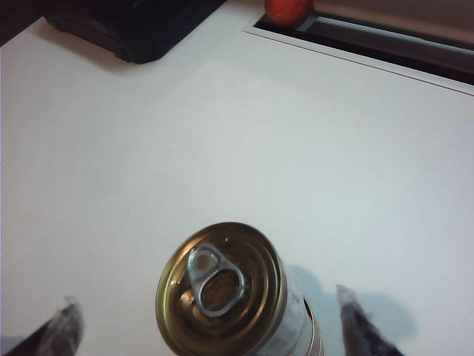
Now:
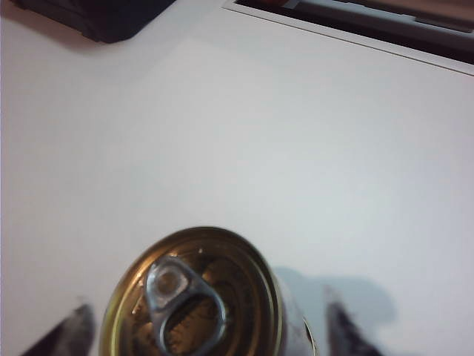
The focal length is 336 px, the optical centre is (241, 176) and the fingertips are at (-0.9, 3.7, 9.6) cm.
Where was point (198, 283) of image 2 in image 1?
[225, 261]
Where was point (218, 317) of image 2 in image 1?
[238, 284]
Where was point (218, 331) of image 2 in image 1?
[239, 293]
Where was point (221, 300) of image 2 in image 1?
[241, 272]
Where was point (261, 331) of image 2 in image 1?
[268, 293]
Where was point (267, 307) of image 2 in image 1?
[273, 277]
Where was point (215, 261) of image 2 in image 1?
[237, 247]
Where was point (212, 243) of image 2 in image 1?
[234, 234]
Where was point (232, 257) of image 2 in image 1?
[249, 244]
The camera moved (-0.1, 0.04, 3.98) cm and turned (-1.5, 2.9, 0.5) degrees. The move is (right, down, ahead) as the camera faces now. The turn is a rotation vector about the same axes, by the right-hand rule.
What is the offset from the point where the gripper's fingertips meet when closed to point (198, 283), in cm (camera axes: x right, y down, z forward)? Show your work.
Match in image 1: (225, 261)
Lens distortion: small
Without the rotation = (225, 261) rotated by (1.5, -2.9, -0.5) degrees = (209, 252)
Shift in y = 252 − 283 = -31 px
Pixels from centre = 252 − 176 = 76 px
Depth = (focal length × move down − pixels from centre × move ahead) ÷ shift = (336 × 0.04 − 76 × 3.98) ÷ (-31) = (13.44 − 302.48) ÷ (-31) = -289.04 ÷ (-31) = 9.3 cm
Right of the camera = (x − centre x) × depth ÷ focal length = (198 − 241) × 9.3 ÷ 336 = -1.2 cm
Down from the camera = (y − centre y) × depth ÷ focal length = (283 − 176) × 9.3 ÷ 336 = 3.0 cm
Offset = (right, down, depth) − fingertips = (-1.2, 3.0, 9.3) − (-0.9, 3.7, 9.6) = (-0.3, -0.7, -0.3) cm
If I closed now, would that point be between the fingertips? yes
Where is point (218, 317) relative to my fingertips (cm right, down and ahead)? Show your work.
Match in image 1: (238, 284)
Lens distortion: small
Without the rotation = (238, 284) rotated by (1.5, -2.9, -0.5) degrees = (222, 275)
Shift in y = 275 − 317 = -42 px
Pixels from centre = 275 − 176 = 99 px
Depth = (focal length × move down − pixels from centre × move ahead) ÷ shift = (336 × 0.04 − 99 × 3.98) ÷ (-42) = (13.44 − 394.02) ÷ (-42) = -380.58 ÷ (-42) = 9.1 cm
Right of the camera = (x − centre x) × depth ÷ focal length = (218 − 241) × 9.1 ÷ 336 = -0.6 cm
Down from the camera = (y − centre y) × depth ÷ focal length = (317 − 176) × 9.1 ÷ 336 = 3.8 cm
Offset = (right, down, depth) − fingertips = (-0.6, 3.8, 9.1) − (-0.9, 3.7, 9.6) = (0.3, 0.1, -0.5) cm
If I closed now, would that point be between the fingertips? yes
